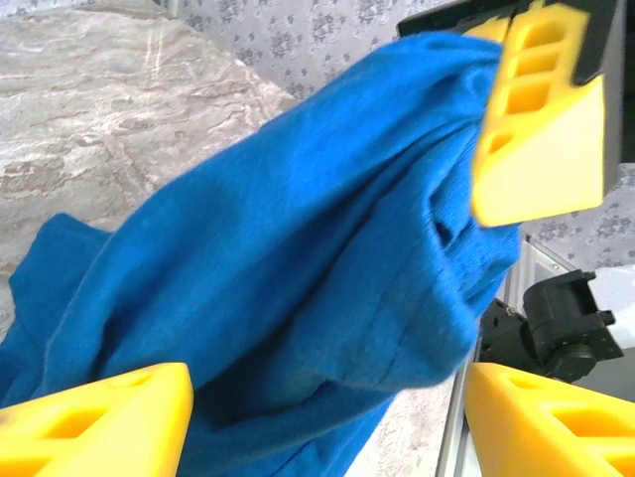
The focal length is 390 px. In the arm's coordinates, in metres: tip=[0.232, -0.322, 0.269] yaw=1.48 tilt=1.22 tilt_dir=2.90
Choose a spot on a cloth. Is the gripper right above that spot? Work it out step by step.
Cloth: at (318, 270)
Where the gripper would land: (327, 385)
Offset right in the picture ≈ -0.009 m
Offset up in the picture ≈ 0.020 m
Picture right, in the arm's axes = (cos(yaw), sin(yaw)) = (cos(1.48), sin(1.48)) = (0.091, 0.996)
Picture up, in the arm's axes = (-sin(yaw), cos(yaw)) = (-0.996, 0.091)
Move = offset right * picture right + offset up * picture up = -0.009 * (0.091, 0.996) + 0.020 * (-0.996, 0.091) = (-0.021, -0.007) m
Goal = tip + move = (0.232, -0.322) + (-0.021, -0.007) = (0.211, -0.329) m
Distance to move = sqrt((-0.021)^2 + (-0.007)^2) = 0.022 m
Lined up (within 0.02 m)? 0.022 >= 0.02, so no
